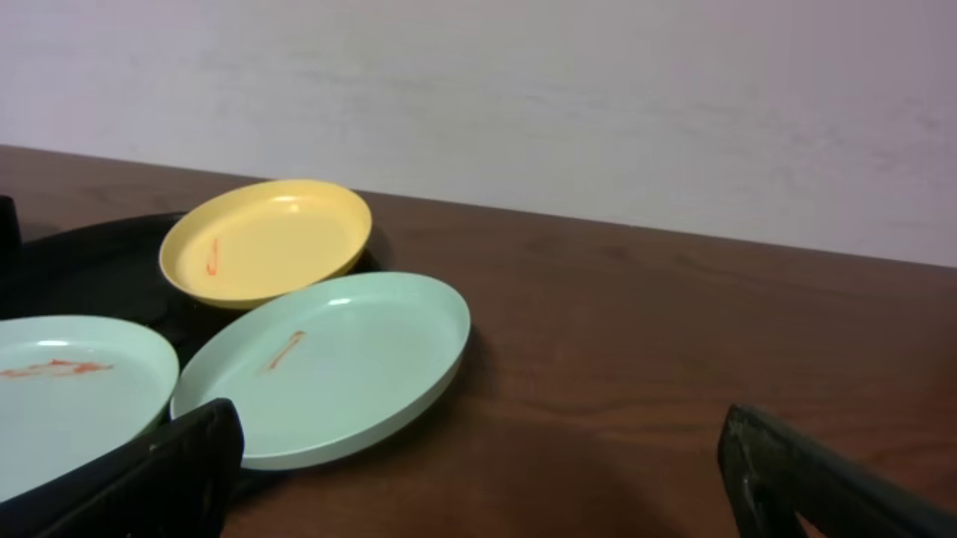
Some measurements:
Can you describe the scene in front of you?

Three shallow dishes, one yellow and two pale green or whitish, sit tilted on the left side of a brown wooden surface, partly over something black. Each dish has a reddish-orange smear on it. The right side of the surface is clear, a pale wall rises behind it, and my two dark gripper fingers show at the lower edges.

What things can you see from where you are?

I can see a yellow dish, two pale dishes, a black object beneath them, a brown wooden surface, a pale wall and my dark gripper fingers.

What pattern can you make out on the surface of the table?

It has a dark brown wood grain with faint streaks.

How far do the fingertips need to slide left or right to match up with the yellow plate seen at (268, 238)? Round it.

8 inches left

